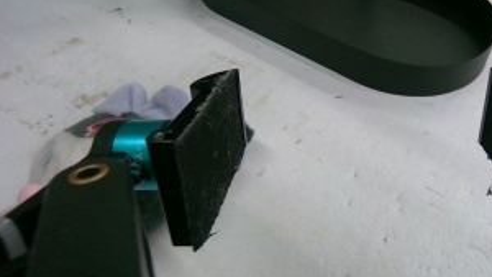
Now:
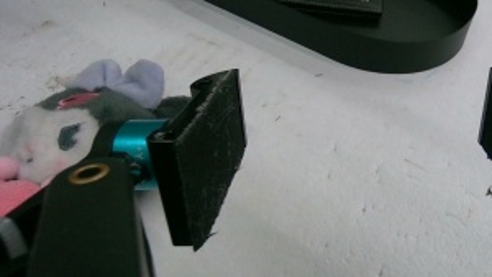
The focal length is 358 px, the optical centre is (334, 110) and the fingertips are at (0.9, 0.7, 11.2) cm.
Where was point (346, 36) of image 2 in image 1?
[366, 56]
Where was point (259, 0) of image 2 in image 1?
[279, 18]
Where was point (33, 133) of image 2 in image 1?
[63, 160]
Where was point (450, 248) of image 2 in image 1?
out of view
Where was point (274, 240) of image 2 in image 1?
[295, 269]
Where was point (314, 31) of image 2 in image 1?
[334, 52]
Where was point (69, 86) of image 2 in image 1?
[98, 110]
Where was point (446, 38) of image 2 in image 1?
[470, 60]
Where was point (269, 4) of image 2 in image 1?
[289, 21]
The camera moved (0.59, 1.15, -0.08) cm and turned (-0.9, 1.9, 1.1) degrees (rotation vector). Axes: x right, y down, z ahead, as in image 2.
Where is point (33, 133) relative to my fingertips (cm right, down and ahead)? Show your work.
Match in image 1: (63, 160)
Lens distortion: small
Corrected for the turn = (63, 160) rotated by (0.9, -1.9, -1.1) degrees = (45, 161)
Parallax in y = 161 - 133 = 28 px
Pixels from centre = 161 - 110 = 51 px
Depth = (focal length * move down - pixels from centre * move ahead) / parallax = (358 * 1.15 - 51 * (-0.08)) / 28 = (411.7 - (-4.08)) / 28 = 415.78 / 28 = 14.8 cm
Right of the camera ≈ -12.6 cm
Down from the camera ≈ 1.0 cm
From the fingertips = (right, down, depth) - fingertips = (-12.6, 1.0, 14.8) - (0.9, 0.7, 11.2) = (-13.5, 0.3, 3.6) cm
Between the fingers? no
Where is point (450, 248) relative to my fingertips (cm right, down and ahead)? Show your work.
Match in image 1: out of view, so can't triangulate
Depth by eye ≈ 17.9 cm
Right of the camera = (x - centre x) * depth / focal length = (450 - 334) * 17.9 / 358 = 5.8 cm
Down from the camera = (y - centre y) * depth / focal length = (248 - 110) * 17.9 / 358 = 6.9 cm
From the fingertips = (right, down, depth) - fingertips = (5.8, 6.9, 17.9) - (0.9, 0.7, 11.2) = (4.9, 6.2, 6.7) cm
Between the fingers? no
